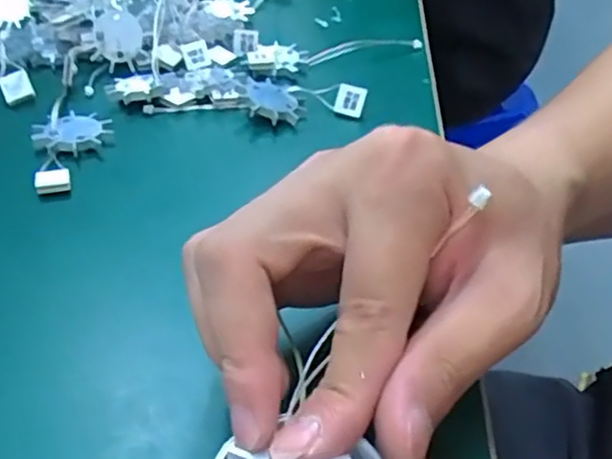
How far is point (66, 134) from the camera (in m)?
0.333
